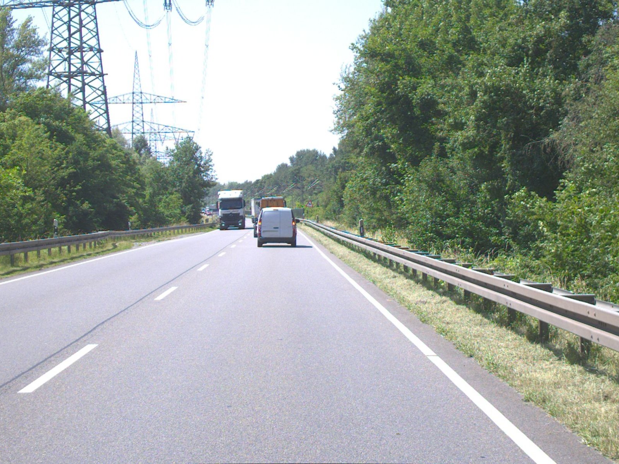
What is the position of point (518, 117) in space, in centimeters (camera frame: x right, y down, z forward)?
(564, -306, 3571)

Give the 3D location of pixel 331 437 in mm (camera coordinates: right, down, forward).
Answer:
(151, 1383, 8996)

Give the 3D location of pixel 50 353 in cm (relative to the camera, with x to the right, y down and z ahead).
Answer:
(-276, 129, 1412)

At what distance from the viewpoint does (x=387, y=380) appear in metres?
12.1

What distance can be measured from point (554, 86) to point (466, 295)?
1521 cm

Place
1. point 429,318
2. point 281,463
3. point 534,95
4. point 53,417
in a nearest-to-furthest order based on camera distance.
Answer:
point 281,463 < point 53,417 < point 429,318 < point 534,95

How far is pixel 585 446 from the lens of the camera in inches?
343

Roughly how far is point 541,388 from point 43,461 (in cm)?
471

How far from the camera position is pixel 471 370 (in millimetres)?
12786

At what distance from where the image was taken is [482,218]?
42.3m

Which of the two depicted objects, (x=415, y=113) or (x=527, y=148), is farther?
(x=415, y=113)

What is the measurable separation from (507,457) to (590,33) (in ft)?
94.2

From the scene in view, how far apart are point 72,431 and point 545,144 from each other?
94.6 feet

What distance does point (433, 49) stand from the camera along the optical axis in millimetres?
55525

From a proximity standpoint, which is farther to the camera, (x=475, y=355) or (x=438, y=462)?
(x=475, y=355)

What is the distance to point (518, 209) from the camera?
38.6 metres

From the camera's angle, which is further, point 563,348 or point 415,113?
point 415,113

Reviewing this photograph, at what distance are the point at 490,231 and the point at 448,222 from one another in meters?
1.81

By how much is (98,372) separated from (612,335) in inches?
190

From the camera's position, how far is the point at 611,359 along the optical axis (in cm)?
1241

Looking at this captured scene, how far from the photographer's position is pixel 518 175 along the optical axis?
3664 cm

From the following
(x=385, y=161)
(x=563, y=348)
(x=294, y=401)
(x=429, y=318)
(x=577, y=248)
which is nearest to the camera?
(x=294, y=401)

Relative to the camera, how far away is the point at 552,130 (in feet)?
122
